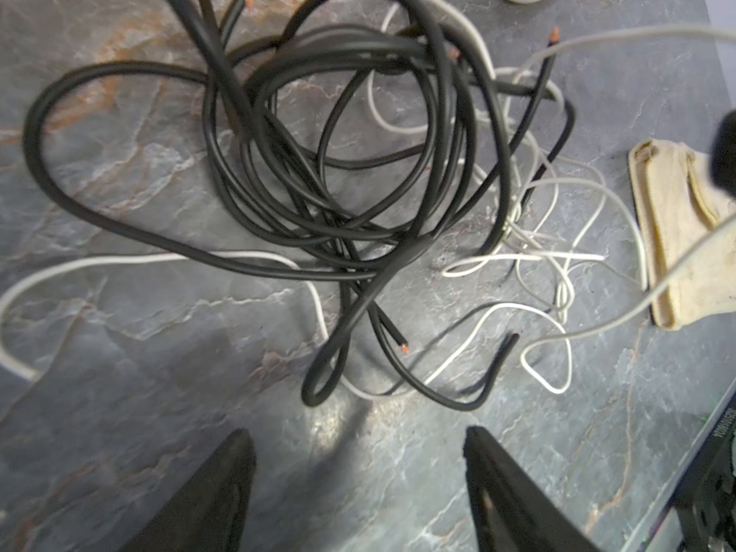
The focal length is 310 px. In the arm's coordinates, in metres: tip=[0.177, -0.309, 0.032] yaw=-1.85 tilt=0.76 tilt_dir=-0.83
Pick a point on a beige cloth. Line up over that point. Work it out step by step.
Beige cloth: pixel (693, 239)
Where the gripper would land: (325, 431)
Gap right in the picture ≈ 0.314 m
Gap up in the picture ≈ 0.101 m
Picture right, in the arm's axes = (cos(yaw), sin(yaw)) = (cos(-1.85), sin(-1.85)) = (-0.276, -0.961)
Picture up, in the arm's axes = (-sin(yaw), cos(yaw)) = (0.961, -0.276)
Move = gap right * picture right + gap up * picture up = 0.314 * (-0.276, -0.961) + 0.101 * (0.961, -0.276) = (0.010, -0.330) m
Target = tip + move = (0.177, -0.309) + (0.010, -0.330) = (0.187, -0.639) m
Length of the move = sqrt(0.010^2 + (-0.330)^2) = 0.330 m
Lined up already (within 0.02 m)? 0.330 >= 0.02, so no
